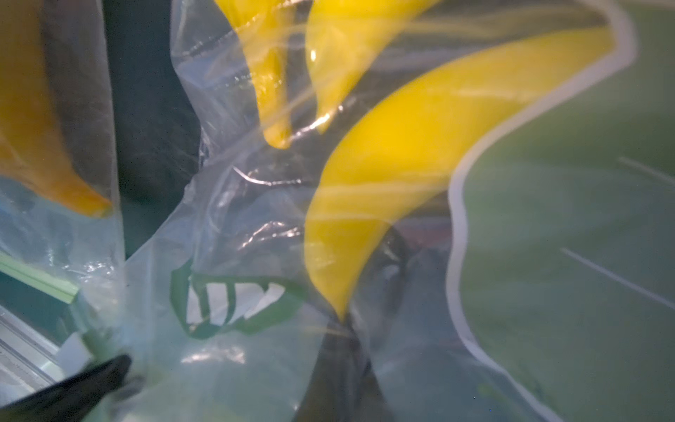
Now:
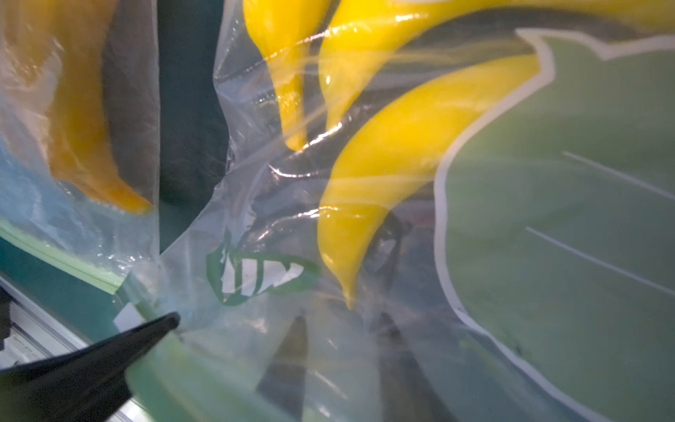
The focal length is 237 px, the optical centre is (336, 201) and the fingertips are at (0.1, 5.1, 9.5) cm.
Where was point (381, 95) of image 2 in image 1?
[386, 78]
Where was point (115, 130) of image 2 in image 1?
[65, 117]
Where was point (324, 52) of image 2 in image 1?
[313, 19]
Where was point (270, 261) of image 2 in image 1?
[243, 284]
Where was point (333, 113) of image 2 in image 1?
[321, 100]
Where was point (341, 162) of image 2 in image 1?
[332, 164]
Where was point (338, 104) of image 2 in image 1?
[328, 89]
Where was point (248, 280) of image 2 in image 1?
[218, 307]
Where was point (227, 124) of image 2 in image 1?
[196, 113]
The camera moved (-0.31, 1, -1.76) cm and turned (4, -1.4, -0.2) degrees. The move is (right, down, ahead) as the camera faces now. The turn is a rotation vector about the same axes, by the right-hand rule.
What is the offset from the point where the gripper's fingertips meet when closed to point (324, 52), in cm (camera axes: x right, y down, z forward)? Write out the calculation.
Match in image 1: (313, 19)
Lens distortion: small
Without the rotation = (313, 19) rotated by (-4, 1.4, 0.2) degrees = (320, 44)
Shift in y = 44 - 52 = -8 px, too small to triangulate
Depth by eye ≈ 10.2 cm
Right of the camera ≈ -0.5 cm
Down from the camera ≈ -6.0 cm
Offset = (right, down, depth) - fingertips = (-0.5, -6.0, 10.2) - (0.1, 5.1, 9.5) = (-0.6, -11.1, 0.7) cm
Between the fingers? no
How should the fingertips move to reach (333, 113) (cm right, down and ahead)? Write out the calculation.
Match in image 1: (321, 100)
Lens distortion: small
Without the rotation = (321, 100) rotated by (-4, 1.4, 0.2) degrees = (327, 119)
Shift in x = 327 - 333 = -6 px, too small to triangulate
Depth by eye ≈ 10.8 cm
Right of the camera ≈ -0.1 cm
Down from the camera ≈ -3.7 cm
Offset = (right, down, depth) - fingertips = (-0.1, -3.7, 10.8) - (0.1, 5.1, 9.5) = (-0.2, -8.8, 1.3) cm
Between the fingers? no
